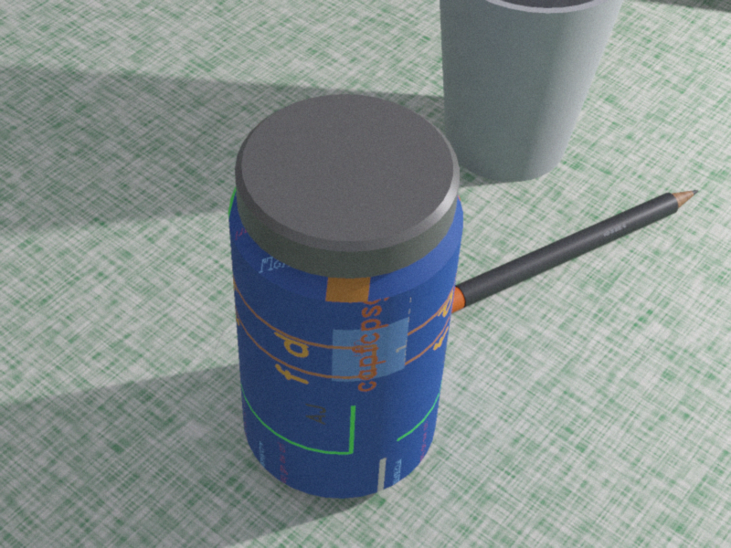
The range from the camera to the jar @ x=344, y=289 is 33.9 cm.
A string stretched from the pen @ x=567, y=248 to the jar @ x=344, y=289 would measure 18.0 cm.
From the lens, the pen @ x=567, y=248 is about 49.5 cm away.
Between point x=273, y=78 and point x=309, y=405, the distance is 23.7 cm.
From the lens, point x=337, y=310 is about 34.2 cm away.
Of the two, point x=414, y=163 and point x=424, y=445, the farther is point x=424, y=445.
